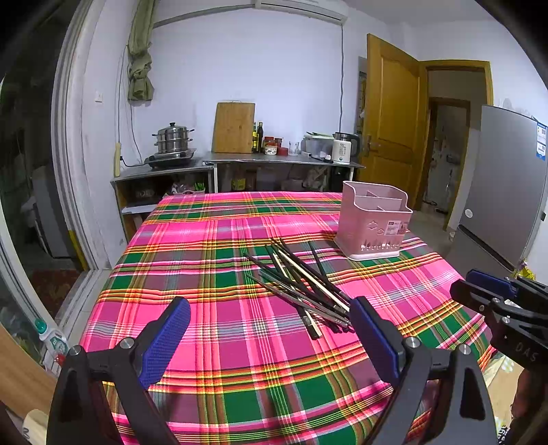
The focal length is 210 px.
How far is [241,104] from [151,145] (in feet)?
2.757

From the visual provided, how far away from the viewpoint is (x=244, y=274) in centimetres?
35.8

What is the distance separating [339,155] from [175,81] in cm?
147.4

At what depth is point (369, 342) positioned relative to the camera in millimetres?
82

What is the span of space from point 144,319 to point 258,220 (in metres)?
0.367

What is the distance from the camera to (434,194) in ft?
9.572

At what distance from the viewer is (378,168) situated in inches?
62.83

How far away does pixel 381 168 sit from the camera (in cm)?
160.0

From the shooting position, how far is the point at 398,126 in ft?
4.692

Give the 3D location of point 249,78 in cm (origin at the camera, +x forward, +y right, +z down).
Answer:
(137.2, -18.8, -134.5)

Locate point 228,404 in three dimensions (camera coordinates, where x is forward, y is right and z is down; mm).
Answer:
(167, -45, 172)

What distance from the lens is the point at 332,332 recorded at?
0.847 ft

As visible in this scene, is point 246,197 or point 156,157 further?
point 156,157

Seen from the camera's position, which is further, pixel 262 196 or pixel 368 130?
pixel 368 130

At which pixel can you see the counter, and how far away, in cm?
(239, 342), 24.0 cm

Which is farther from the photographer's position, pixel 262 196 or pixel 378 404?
pixel 262 196

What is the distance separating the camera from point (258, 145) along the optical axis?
1.623m

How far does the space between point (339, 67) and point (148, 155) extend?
1.917 meters
